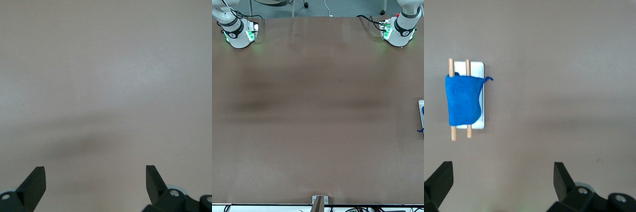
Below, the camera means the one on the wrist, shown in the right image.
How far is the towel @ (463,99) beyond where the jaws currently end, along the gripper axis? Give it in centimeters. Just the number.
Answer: 34.5
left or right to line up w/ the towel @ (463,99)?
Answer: left
